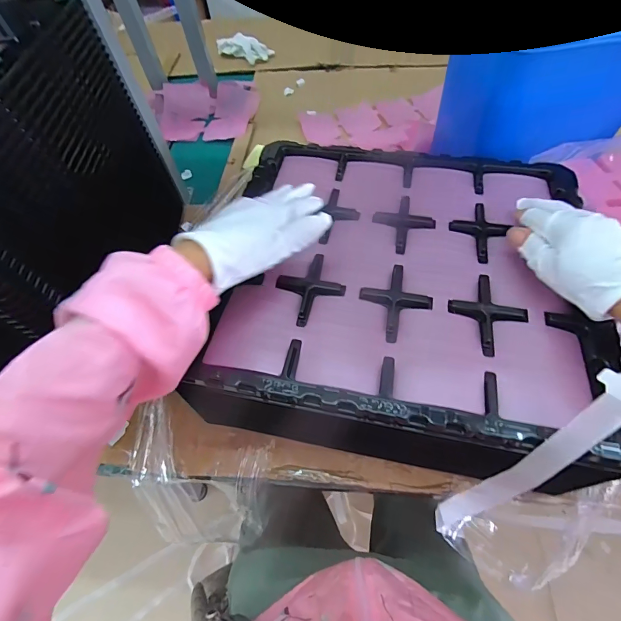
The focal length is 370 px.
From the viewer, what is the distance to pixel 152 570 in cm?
97.0

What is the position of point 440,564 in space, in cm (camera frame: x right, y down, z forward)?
(18.6, 36.4, 52.5)

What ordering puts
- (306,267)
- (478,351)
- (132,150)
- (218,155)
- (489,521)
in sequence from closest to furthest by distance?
(478,351), (306,267), (132,150), (489,521), (218,155)

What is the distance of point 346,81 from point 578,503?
2.776ft

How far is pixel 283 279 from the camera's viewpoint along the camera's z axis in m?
0.360

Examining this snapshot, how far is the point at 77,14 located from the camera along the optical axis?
1.231 ft

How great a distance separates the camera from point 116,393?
0.812 feet

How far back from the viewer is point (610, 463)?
10.08 inches

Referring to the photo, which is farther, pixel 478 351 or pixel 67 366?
pixel 478 351

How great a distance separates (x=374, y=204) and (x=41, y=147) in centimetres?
31.8

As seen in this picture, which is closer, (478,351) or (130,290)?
(130,290)

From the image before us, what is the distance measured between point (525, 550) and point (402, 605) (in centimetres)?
24.9

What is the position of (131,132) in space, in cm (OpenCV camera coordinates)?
(-22.0, -21.9, 45.0)

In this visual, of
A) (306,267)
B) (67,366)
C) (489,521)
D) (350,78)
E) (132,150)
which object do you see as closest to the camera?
(67,366)

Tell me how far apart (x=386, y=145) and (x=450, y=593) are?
689mm

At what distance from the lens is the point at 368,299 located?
346 mm

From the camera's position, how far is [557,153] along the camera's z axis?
48.7 centimetres

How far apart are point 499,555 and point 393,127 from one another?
2.380 feet

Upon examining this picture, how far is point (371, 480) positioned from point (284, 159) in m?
0.388

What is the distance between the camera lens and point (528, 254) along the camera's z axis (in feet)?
1.071

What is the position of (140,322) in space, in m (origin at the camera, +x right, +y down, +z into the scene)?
(-0.113, 0.008, 0.243)

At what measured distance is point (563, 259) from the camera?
11.69 inches

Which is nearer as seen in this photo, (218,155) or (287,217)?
(287,217)
